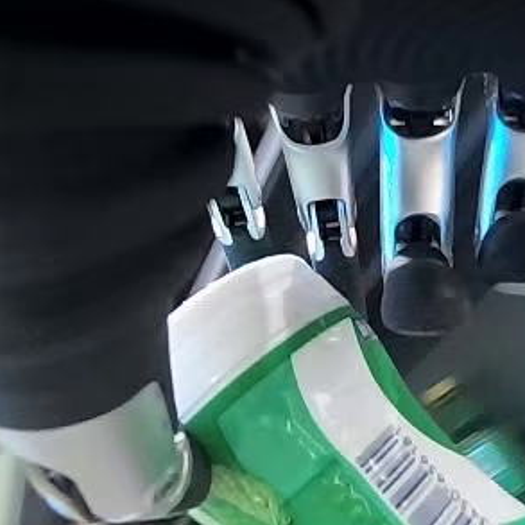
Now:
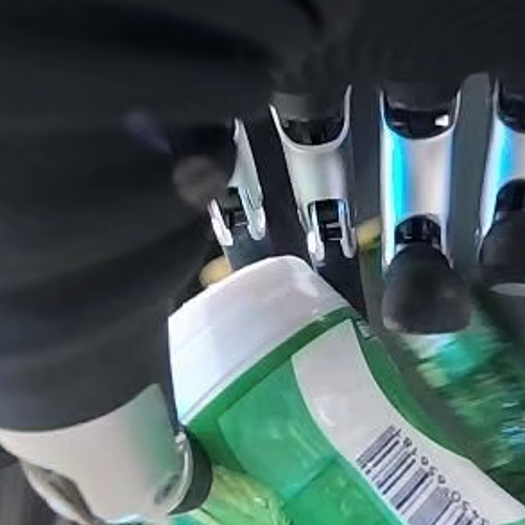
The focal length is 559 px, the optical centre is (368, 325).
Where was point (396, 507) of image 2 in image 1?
moved
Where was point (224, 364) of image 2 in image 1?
moved
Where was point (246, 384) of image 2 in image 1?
moved
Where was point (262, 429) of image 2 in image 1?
moved
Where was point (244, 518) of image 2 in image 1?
moved
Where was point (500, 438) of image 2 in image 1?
out of view
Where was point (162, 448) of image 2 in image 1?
on the gripper
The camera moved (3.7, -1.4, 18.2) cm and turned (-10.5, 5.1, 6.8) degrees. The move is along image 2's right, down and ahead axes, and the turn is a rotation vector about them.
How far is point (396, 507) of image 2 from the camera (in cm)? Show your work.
In image 1: it moved, so can't triangulate
Depth ~ 11.3 cm
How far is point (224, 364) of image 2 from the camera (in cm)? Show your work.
In image 1: it moved, so can't triangulate
Depth ~ 11.5 cm
